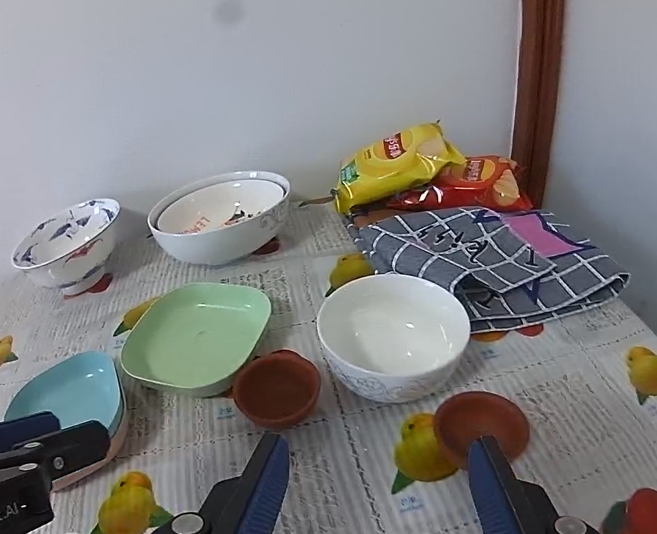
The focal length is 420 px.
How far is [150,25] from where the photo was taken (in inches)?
19.81

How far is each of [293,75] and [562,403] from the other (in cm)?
55.8

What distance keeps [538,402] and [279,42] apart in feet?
1.880

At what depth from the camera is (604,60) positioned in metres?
0.487

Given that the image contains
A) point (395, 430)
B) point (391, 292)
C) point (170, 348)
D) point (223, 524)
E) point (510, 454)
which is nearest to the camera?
point (223, 524)

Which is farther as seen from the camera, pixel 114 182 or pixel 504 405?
pixel 114 182

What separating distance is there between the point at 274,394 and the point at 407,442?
0.114 meters

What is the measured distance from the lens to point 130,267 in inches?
22.23

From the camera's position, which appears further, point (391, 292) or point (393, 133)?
point (393, 133)

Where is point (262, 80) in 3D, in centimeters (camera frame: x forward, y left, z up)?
(58.9, 10.4, 28.1)

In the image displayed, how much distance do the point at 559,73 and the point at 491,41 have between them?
12.6 centimetres

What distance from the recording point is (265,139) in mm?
635

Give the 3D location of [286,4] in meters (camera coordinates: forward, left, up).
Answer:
(0.535, 0.072, 0.389)

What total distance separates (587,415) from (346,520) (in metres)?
0.221

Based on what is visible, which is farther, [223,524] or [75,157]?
[75,157]

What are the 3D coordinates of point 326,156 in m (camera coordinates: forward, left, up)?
(0.670, 0.005, 0.180)

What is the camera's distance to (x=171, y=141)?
600 millimetres

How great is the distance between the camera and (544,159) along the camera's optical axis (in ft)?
2.238

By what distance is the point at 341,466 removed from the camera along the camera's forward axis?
0.945ft

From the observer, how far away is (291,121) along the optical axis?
631mm

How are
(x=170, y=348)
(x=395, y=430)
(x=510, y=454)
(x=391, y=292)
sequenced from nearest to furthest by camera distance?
1. (x=510, y=454)
2. (x=395, y=430)
3. (x=391, y=292)
4. (x=170, y=348)

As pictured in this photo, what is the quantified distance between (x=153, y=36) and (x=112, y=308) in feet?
1.268

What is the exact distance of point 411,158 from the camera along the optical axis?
0.548 meters
